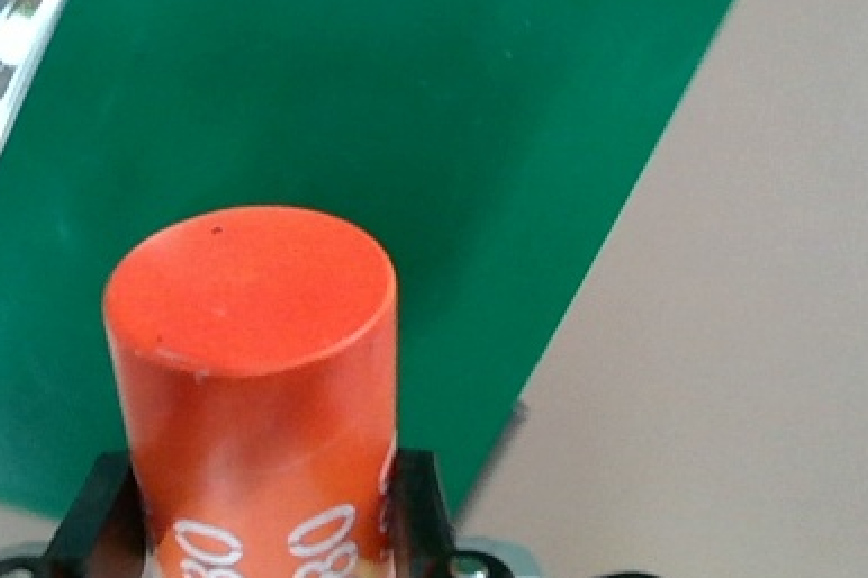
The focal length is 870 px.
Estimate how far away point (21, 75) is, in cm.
20.2
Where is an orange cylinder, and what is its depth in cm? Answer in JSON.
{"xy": [248, 315], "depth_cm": 13.8}
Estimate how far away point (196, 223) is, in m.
0.16
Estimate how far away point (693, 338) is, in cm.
32.9
